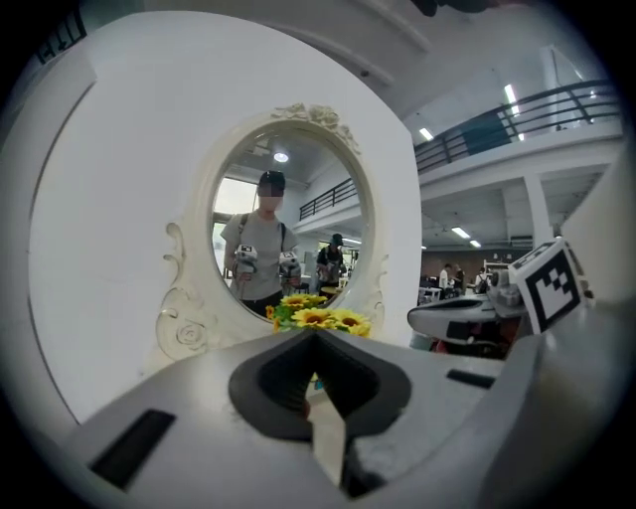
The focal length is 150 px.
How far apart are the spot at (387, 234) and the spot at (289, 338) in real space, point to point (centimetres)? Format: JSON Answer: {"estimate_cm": 51.7}
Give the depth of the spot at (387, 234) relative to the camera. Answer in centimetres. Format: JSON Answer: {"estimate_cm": 51.0}
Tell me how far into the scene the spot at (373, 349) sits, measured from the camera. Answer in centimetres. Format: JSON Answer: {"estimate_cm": 7.2}
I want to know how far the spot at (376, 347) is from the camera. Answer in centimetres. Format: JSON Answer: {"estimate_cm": 7.4}
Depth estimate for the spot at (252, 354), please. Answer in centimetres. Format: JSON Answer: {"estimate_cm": 6.4}
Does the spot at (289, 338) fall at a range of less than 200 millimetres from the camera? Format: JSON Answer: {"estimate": true}
